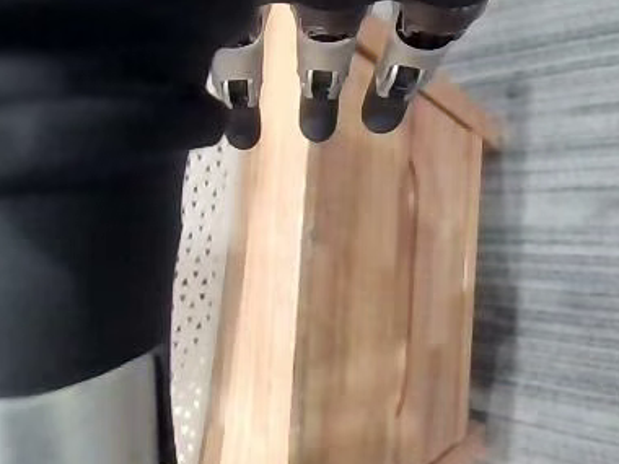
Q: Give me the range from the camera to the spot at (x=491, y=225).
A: 63.2 centimetres.
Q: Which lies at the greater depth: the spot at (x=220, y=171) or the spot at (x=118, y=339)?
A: The spot at (x=220, y=171).
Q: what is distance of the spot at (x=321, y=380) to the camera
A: 33.2 centimetres.
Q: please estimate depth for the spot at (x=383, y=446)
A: 41.5 centimetres.
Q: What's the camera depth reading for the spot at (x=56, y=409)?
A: 5.6 centimetres.
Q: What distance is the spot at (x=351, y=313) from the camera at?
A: 36.6 centimetres.
